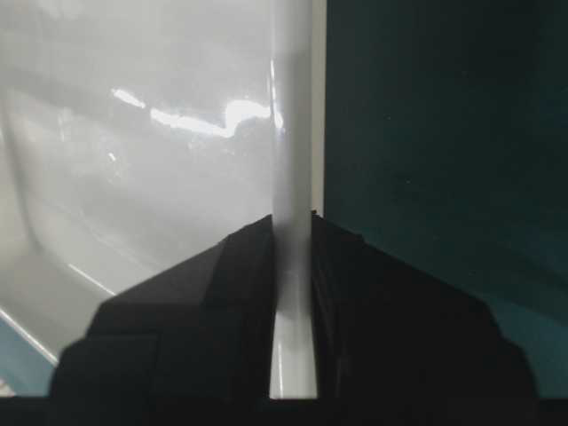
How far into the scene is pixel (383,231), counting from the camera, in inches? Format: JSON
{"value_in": 6.6}

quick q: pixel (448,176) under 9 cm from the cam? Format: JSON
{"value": false}

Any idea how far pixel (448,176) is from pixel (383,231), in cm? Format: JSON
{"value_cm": 2.9}

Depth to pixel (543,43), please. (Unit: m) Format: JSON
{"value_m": 0.119}

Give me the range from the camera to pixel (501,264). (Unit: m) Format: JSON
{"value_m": 0.144}

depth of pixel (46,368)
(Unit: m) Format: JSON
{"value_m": 0.456}

